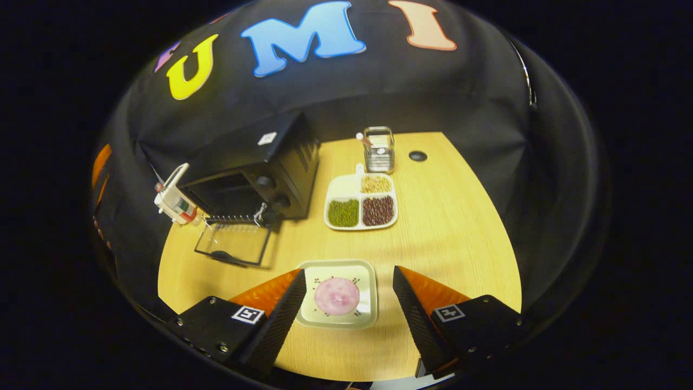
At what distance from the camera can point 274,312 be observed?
0.236 ft

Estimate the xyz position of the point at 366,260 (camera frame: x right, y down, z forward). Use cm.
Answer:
(3.4, 12.8, 30.1)

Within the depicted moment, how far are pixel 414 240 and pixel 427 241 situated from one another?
0.086ft

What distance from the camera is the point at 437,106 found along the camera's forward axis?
0.426 metres

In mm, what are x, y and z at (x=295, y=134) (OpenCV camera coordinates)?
(-117, -165, 354)

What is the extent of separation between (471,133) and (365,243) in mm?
585

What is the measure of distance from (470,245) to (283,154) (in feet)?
1.346

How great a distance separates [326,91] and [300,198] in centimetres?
35.7

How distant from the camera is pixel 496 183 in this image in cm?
50.9

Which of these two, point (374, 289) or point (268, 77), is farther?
point (268, 77)

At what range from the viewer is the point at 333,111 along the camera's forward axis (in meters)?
0.462

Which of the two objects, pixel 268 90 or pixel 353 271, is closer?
pixel 353 271

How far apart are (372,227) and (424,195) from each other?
15.4 centimetres

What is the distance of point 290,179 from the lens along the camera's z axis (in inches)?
12.34

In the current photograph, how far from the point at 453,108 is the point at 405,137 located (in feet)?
0.719

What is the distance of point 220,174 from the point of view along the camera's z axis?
26.2 cm

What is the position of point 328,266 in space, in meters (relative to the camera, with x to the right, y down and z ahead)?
(-0.036, 0.145, 0.304)

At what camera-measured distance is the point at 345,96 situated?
0.421m

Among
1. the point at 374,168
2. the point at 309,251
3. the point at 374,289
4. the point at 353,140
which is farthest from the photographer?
the point at 353,140

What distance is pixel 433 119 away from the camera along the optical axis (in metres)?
0.466

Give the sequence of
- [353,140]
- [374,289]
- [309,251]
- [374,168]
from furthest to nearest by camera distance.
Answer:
1. [353,140]
2. [374,168]
3. [309,251]
4. [374,289]

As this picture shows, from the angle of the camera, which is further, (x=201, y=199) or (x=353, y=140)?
(x=353, y=140)

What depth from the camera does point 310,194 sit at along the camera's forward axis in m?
0.445
